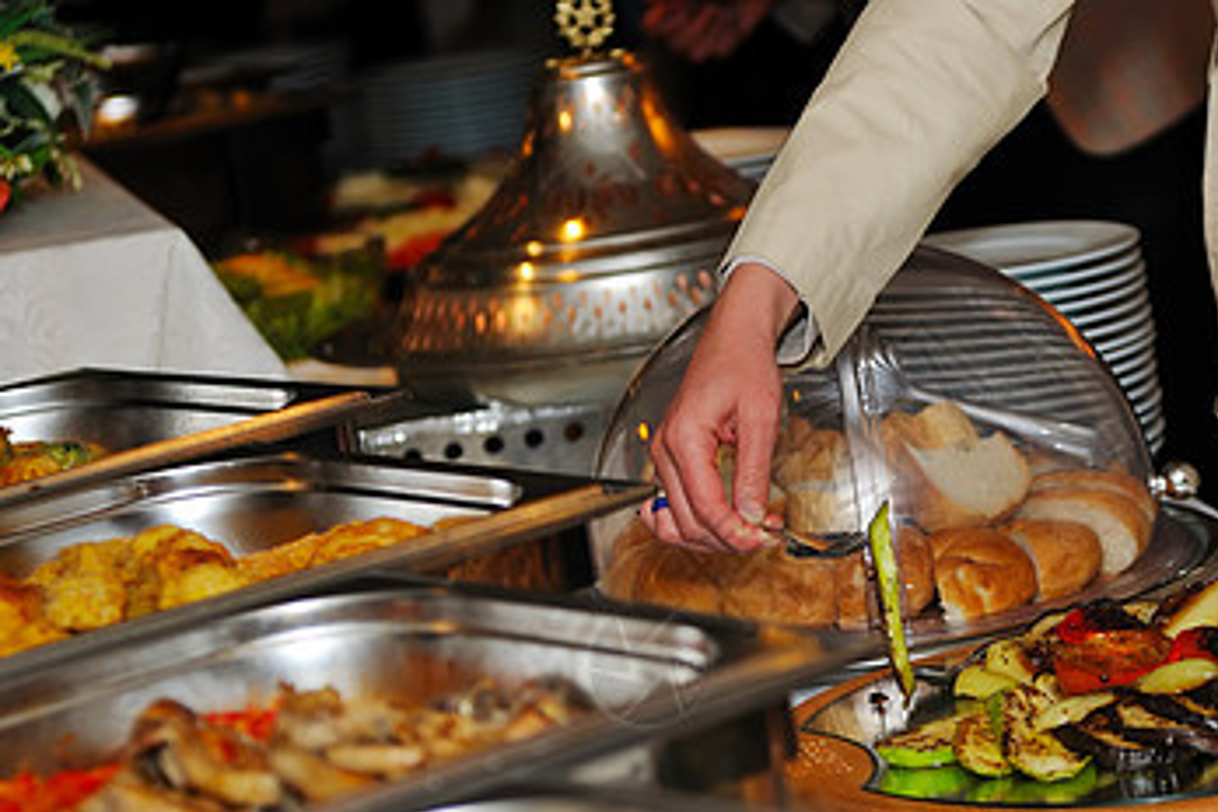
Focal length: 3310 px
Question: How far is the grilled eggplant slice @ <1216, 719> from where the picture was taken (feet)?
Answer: Maybe 6.5 ft.

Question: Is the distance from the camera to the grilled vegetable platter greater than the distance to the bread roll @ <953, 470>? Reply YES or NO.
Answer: NO.

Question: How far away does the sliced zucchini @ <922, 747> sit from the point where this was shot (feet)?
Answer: 6.7 ft, roughly.

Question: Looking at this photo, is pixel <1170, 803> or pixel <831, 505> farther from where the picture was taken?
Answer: The more distant is pixel <831, 505>.

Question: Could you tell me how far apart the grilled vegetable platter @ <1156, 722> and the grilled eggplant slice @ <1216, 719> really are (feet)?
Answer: I get 0.1 ft.

